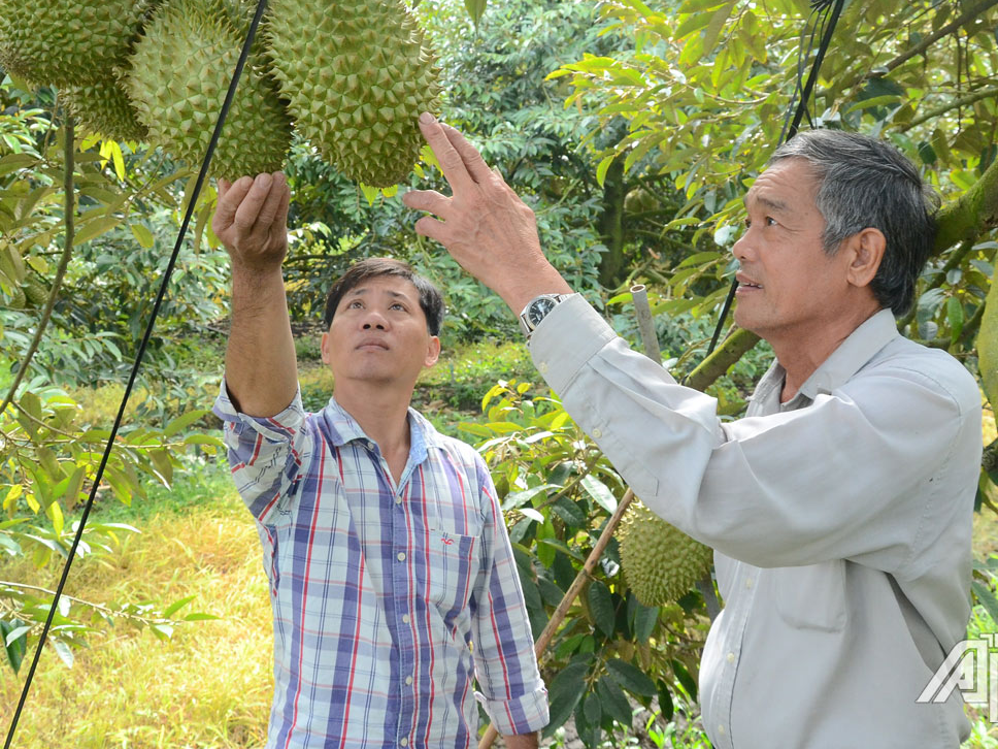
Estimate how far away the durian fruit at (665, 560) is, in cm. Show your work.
Edge pixels: (621, 517), (708, 574)
True size ≈ 18.3 cm
Size in the image = √((708 - 621)² + (574 - 517)²) = 104 px
Focal length ≈ 950 px
Distance from the camera = focal length · true size / size in the image = 950 · 18.3 / 104 = 167.2 cm
